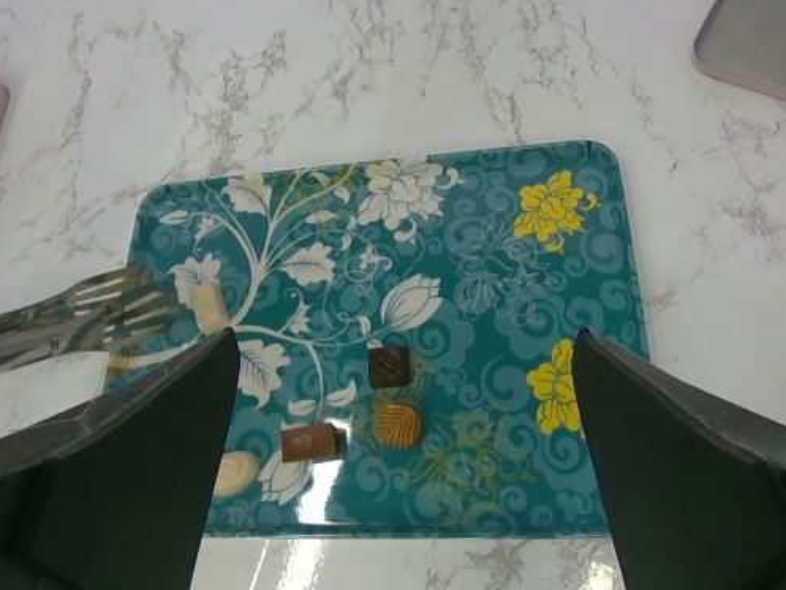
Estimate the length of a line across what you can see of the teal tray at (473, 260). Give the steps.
True size ≈ 26.5 cm
Opposite edges: (377, 163), (377, 535)
Size in pixels = 535 - 163 = 372 px
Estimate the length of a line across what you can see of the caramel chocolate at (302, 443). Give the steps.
True size ≈ 3.8 cm
Opposite edges: (282, 447), (338, 438)
Size in pixels = √((338 - 282)² + (447 - 438)²) = 57 px
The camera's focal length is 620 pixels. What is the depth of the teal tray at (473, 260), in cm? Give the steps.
Depth = focal length · true size / size in pixels = 620 · 26.5 / 372 = 44.2 cm
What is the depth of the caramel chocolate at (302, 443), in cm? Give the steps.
Depth = focal length · true size / size in pixels = 620 · 3.8 / 57 = 41.3 cm
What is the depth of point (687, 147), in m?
0.447
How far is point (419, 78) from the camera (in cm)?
51.8
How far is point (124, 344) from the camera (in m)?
0.456
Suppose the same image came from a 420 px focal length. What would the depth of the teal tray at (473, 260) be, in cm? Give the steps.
Depth = focal length · true size / size in pixels = 420 · 26.5 / 372 = 29.9 cm
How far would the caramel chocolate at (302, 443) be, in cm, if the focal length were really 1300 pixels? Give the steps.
Depth = focal length · true size / size in pixels = 1300 · 3.8 / 57 = 86.7 cm
